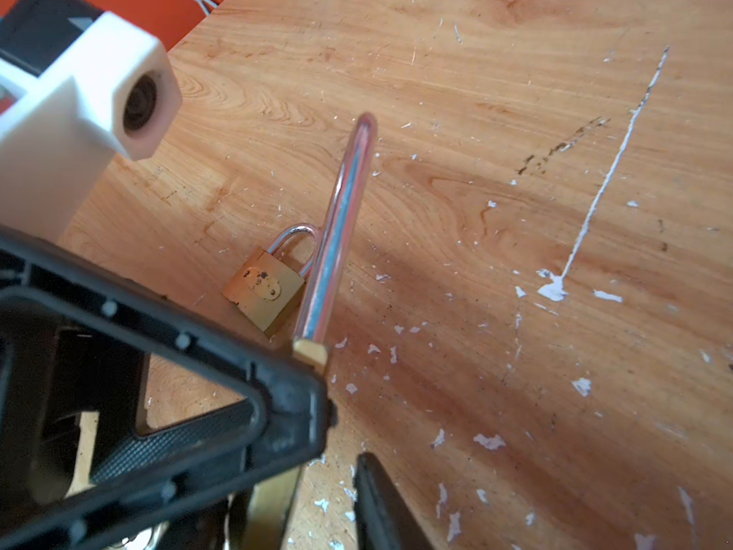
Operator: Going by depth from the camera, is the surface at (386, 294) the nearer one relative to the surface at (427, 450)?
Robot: no
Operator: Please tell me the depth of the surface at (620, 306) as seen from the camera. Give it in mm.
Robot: 195 mm
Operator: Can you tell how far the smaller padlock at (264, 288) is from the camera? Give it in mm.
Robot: 222 mm
